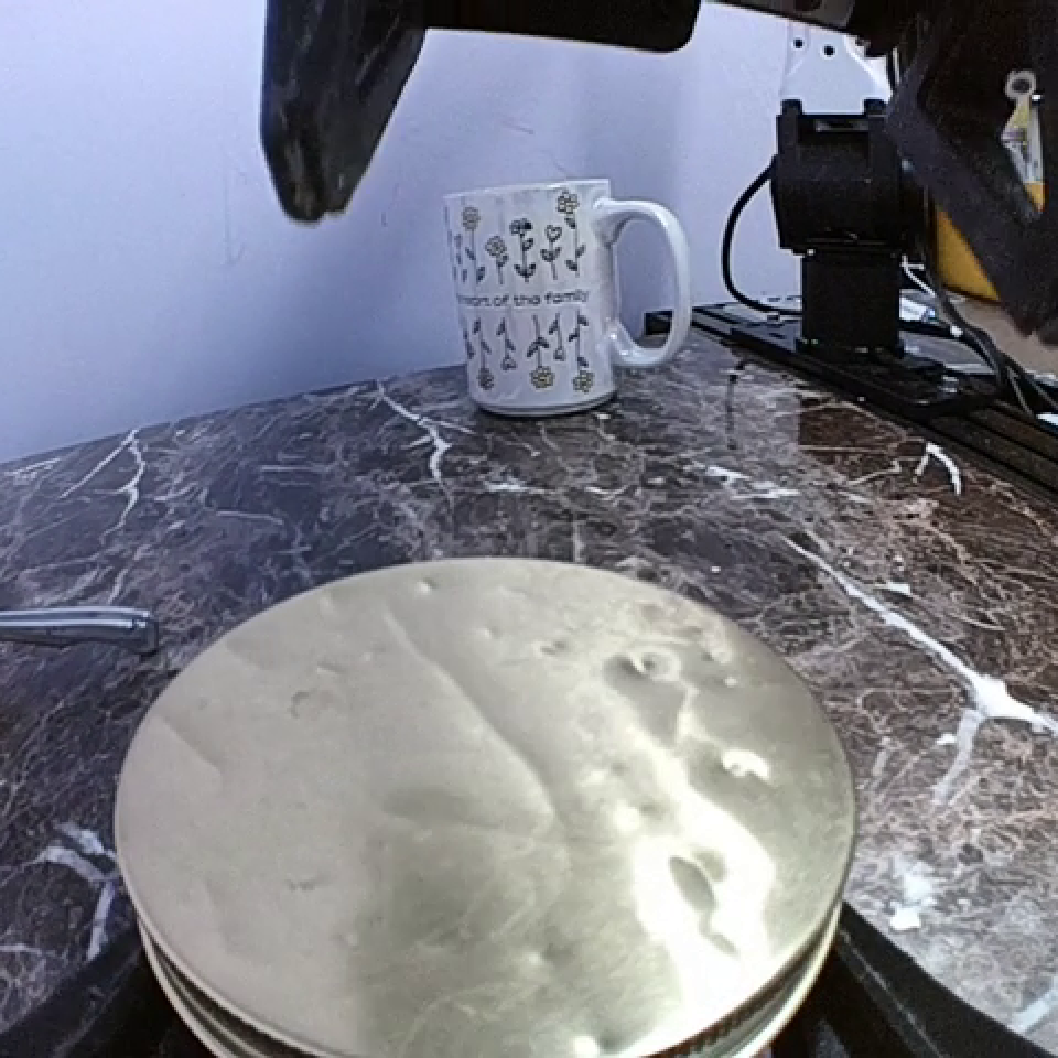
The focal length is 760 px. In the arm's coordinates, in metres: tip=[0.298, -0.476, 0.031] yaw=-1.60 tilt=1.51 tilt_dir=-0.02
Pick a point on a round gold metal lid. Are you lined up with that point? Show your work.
Round gold metal lid: pixel (481, 805)
Going straight down, the gripper lands at: (495, 933)
Error right in the image ≈ 0.001 m
Error up in the image ≈ -0.006 m, after correcting for the viewing angle (in raw pixels, the point is above the landing spot)
Image right, in the arm's axes = (cos(yaw), sin(yaw)) = (cos(-1.60), sin(-1.60)) = (-0.029, -1.000)
Image up, in the arm's axes = (-sin(yaw), cos(yaw)) = (1.000, -0.029)
Move = error right · image right + error up · image up = 0.001 · (-0.029, -1.000) + (-0.006) · (1.000, -0.029) = (-0.006, -0.001) m
Target = tip + move = (0.298, -0.476) + (-0.006, -0.001) = (0.292, -0.477) m
Length of the move = √((-0.006)² + (-0.001)²) = 0.006 m
Lined up (within 0.02 m)? 0.006 < 0.02, so yes
